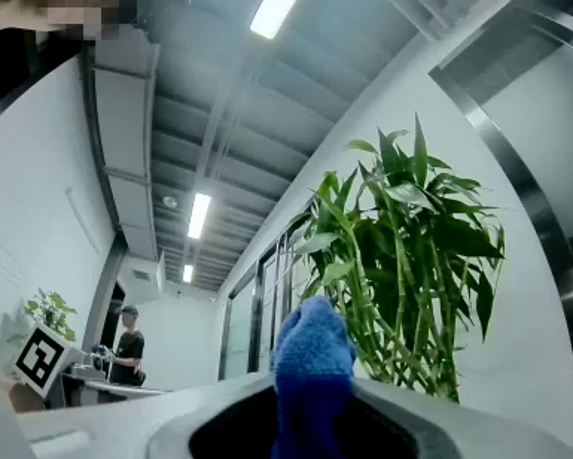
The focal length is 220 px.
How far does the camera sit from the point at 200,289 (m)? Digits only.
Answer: 5.267
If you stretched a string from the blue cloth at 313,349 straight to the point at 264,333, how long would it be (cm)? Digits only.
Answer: 276.0
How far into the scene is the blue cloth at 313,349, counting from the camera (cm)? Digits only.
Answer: 7.8
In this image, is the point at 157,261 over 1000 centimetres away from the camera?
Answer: No
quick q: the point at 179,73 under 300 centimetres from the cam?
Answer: Yes
